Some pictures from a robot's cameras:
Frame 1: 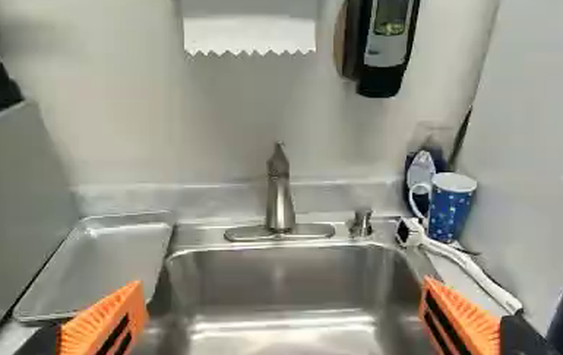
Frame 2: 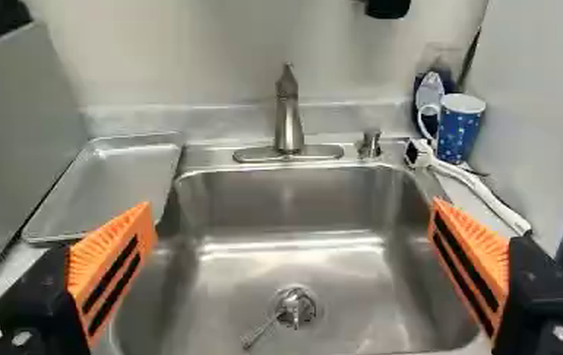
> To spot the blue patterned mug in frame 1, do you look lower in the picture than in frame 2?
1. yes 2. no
1. yes
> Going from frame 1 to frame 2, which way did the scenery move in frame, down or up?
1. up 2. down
1. up
